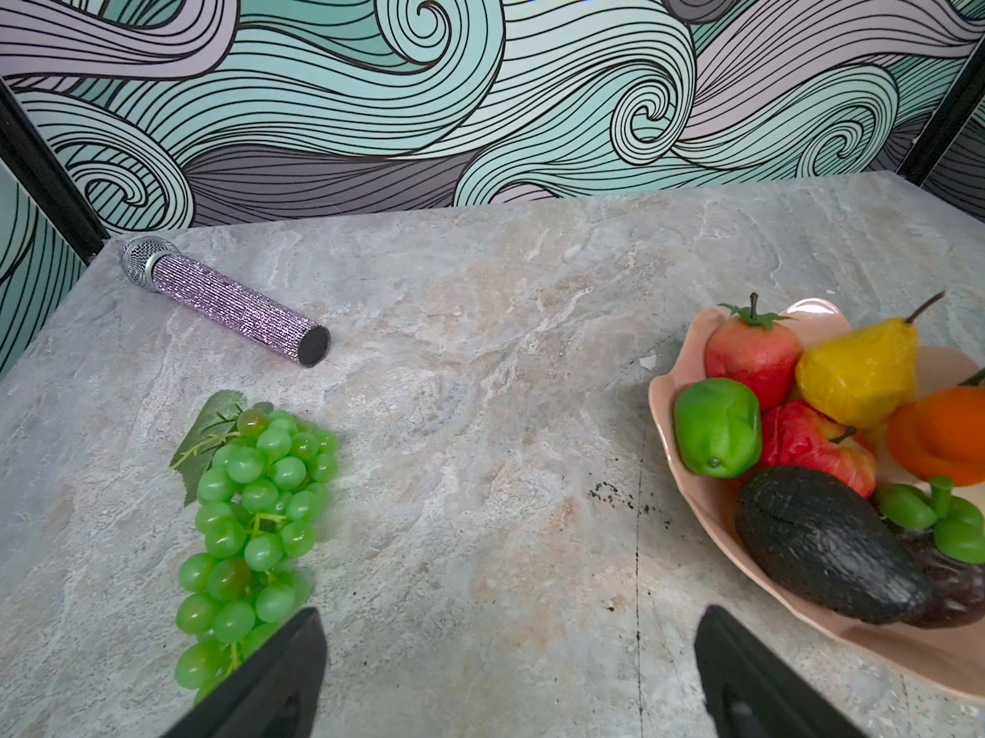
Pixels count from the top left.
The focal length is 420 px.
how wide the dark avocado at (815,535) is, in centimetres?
5.3 cm, roughly.
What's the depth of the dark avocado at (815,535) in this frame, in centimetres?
Around 19.3 cm.
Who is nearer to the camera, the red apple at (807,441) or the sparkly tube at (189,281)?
The red apple, I think.
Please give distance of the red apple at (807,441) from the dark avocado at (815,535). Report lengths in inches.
Roughly 2.5 in in a straight line.
